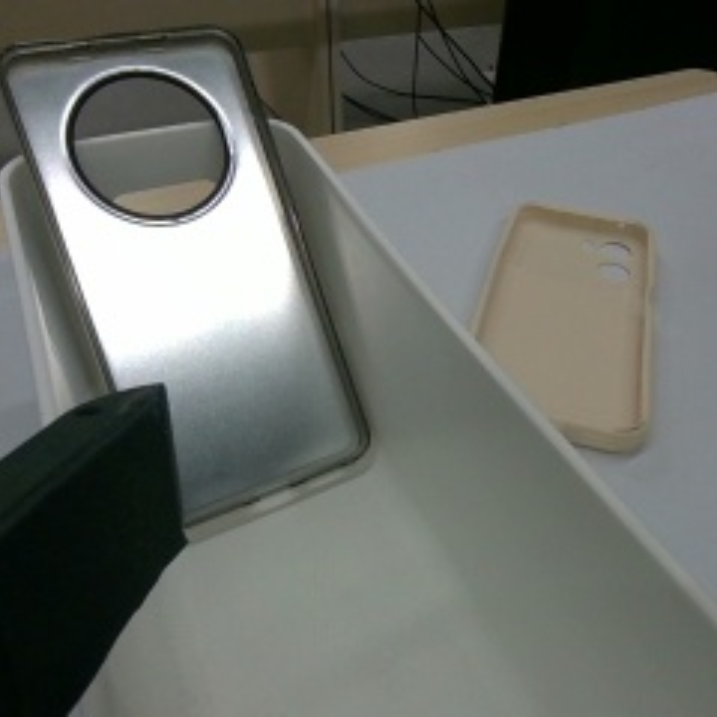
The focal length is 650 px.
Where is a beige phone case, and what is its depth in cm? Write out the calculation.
Location: (563, 324)
Edges: (476, 324), (649, 329)
Apparent size = √((649 - 476)² + (329 - 324)²) = 173 px
Real size ≈ 8.7 cm
Depth = focal length × real size / apparent size = 650 × 8.7 / 173 = 32.7 cm
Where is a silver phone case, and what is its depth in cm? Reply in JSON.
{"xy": [192, 297], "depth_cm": 22.7}
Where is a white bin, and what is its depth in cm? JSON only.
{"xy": [443, 587], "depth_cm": 21.1}
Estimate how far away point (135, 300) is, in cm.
22.0
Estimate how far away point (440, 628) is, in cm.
20.2
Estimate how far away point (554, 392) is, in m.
0.285
